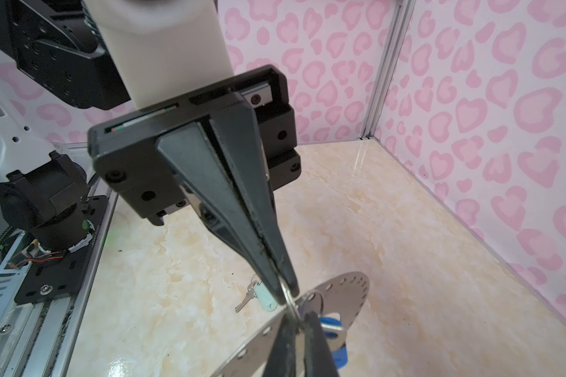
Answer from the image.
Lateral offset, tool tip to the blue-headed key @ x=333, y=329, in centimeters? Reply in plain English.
Probably 1.6 centimeters to the right.
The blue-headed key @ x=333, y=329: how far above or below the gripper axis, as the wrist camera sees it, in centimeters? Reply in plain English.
2.4 centimeters down in the tool frame.
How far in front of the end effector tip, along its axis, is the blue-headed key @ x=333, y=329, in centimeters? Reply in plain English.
Approx. 1.6 centimeters.
